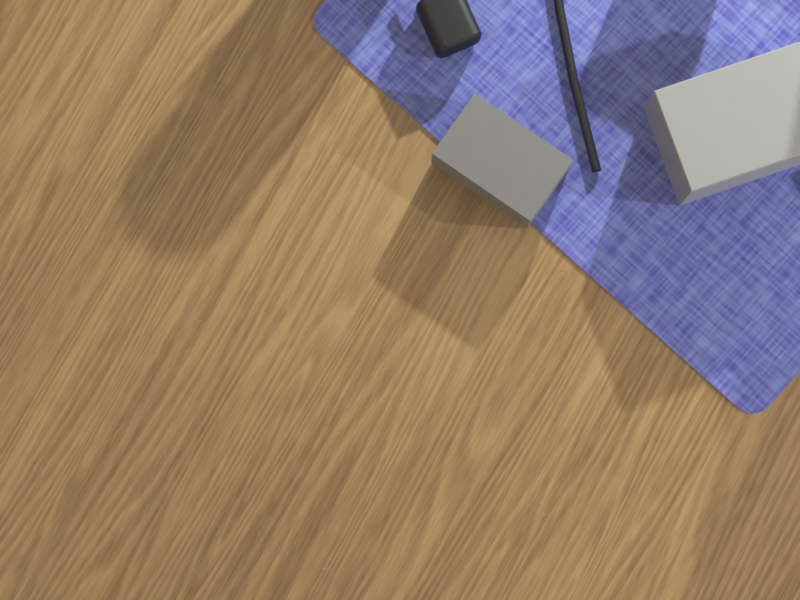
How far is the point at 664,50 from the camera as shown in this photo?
125.7cm

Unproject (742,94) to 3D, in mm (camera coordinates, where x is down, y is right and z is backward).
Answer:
(-134, 223, -1202)

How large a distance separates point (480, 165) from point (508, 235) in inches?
2.21

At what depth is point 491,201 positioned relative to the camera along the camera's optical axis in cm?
123.3

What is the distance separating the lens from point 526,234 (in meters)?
1.242

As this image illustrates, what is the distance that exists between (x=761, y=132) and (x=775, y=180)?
0.058 meters

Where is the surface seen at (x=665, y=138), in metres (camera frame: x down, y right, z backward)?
(-0.106, 0.174, -1.216)

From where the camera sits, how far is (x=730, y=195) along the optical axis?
48.97 inches

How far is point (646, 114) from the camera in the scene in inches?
49.16

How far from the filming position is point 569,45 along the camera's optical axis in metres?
1.251

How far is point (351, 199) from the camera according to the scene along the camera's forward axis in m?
1.245

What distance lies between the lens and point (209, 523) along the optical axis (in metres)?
1.217

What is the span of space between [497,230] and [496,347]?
79 millimetres

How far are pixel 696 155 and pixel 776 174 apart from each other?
0.079 meters
